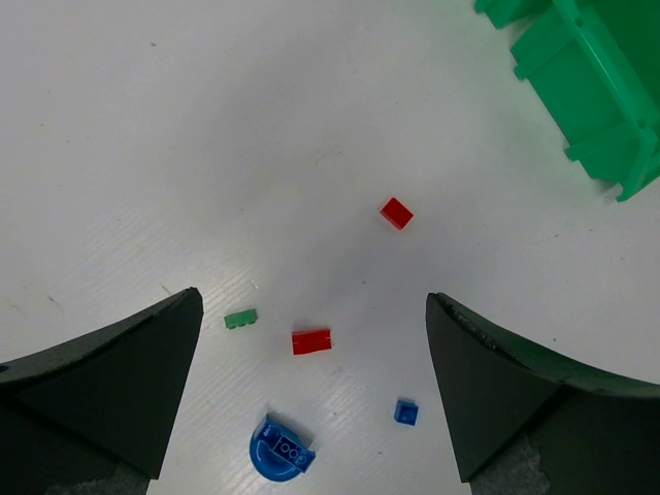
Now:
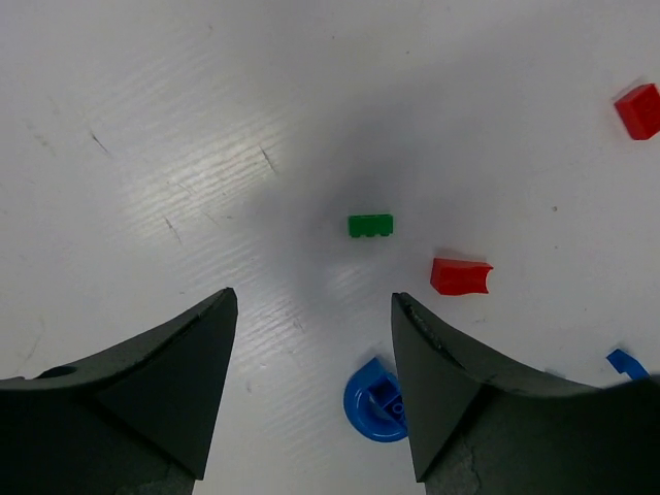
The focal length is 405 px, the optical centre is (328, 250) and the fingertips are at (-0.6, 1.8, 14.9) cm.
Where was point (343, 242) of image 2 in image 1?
[224, 334]
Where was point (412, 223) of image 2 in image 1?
[271, 312]
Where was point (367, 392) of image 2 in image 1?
[263, 441]
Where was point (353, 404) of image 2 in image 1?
[255, 452]
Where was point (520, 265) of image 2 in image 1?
[351, 325]
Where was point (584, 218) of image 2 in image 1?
[385, 285]
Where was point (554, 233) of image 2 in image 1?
[368, 299]
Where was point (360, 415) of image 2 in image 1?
[261, 460]
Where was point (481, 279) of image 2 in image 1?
[324, 339]
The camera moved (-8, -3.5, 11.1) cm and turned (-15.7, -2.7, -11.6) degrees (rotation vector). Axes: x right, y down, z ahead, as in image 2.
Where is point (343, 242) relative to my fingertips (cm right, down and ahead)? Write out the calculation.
In image 1: (224, 334)
Lens distortion: small
Without the rotation = (224, 334) rotated by (15.7, 2.7, 11.6) degrees = (242, 202)
Shift in x = 242 − 343 = -101 px
Pixels from centre = 242 − 328 = -86 px
Depth = (focal length × move right − pixels from centre × move ahead) / shift = (405 × (-8) − (-86) × 11.1) / (-101) = (-3240 − (-954.6)) / (-101) = -2285.4 / (-101) = 22.6 cm
Right of the camera = (x − centre x) × depth / focal length = (343 − 328) × 22.6 / 405 = 0.8 cm
Down from the camera = (y − centre y) × depth / focal length = (242 − 250) × 22.6 / 405 = -0.4 cm
From the fingertips = (right, down, depth) − fingertips = (0.8, -0.4, 22.6) − (-0.6, 1.8, 14.9) = (1.4, -2.2, 7.7) cm
If I closed now, would that point be between the fingertips? no
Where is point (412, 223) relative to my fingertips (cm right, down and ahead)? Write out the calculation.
In image 1: (271, 312)
Lens distortion: small
Without the rotation = (271, 312) rotated by (15.7, 2.7, 11.6) degrees = (290, 190)
Shift in x = 290 − 412 = -122 px
Pixels from centre = 290 − 328 = -38 px
Depth = (focal length × move right − pixels from centre × move ahead) / shift = (405 × (-8) − (-38) × 11.1) / (-122) = (-3240 − (-421.8)) / (-122) = -2818.2 / (-122) = 23.1 cm
Right of the camera = (x − centre x) × depth / focal length = (412 − 328) × 23.1 / 405 = 4.8 cm
Down from the camera = (y − centre y) × depth / focal length = (223 − 250) × 23.1 / 405 = -1.5 cm
From the fingertips = (right, down, depth) − fingertips = (4.8, -1.5, 23.1) − (-0.6, 1.8, 14.9) = (5.4, -3.3, 8.2) cm
If I closed now, would that point be between the fingertips? no
